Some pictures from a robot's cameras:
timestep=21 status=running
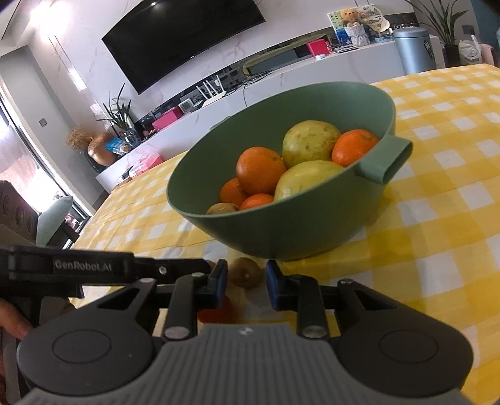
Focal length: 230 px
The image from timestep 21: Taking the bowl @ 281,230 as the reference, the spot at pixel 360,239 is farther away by 3.5 cm.
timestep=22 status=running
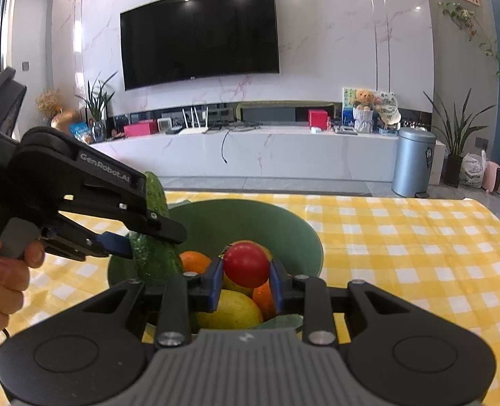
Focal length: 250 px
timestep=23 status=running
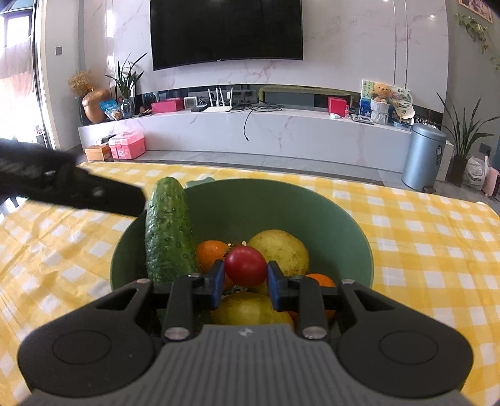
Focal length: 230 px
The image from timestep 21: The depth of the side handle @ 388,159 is 9.1 cm.
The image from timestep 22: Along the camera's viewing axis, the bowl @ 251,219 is 30.5 cm out.
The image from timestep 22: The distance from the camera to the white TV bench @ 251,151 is 164.2 cm.
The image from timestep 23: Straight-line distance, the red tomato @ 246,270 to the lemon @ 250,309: 2.9 cm.
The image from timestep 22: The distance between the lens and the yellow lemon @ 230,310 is 18.4 cm.
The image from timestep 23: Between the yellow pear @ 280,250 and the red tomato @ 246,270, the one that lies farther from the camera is the yellow pear.
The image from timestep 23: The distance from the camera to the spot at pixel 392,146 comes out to 131.3 cm.
